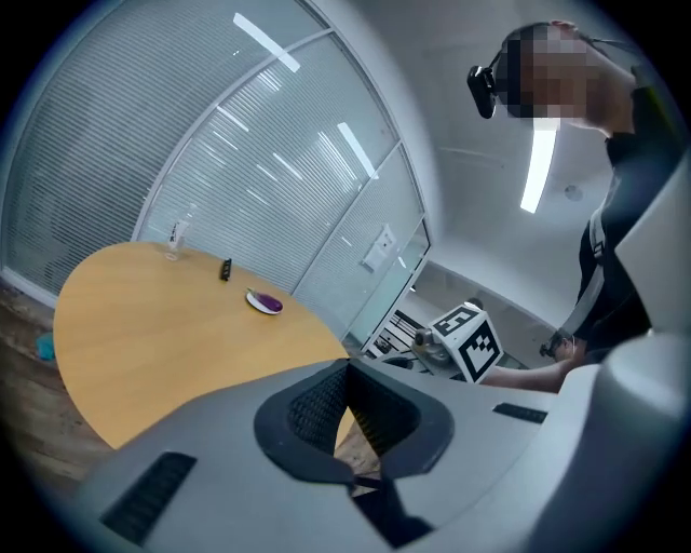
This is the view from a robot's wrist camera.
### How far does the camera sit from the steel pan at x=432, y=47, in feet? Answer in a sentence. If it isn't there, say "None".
None

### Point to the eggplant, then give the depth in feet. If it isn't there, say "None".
x=268, y=305, 2.2 feet

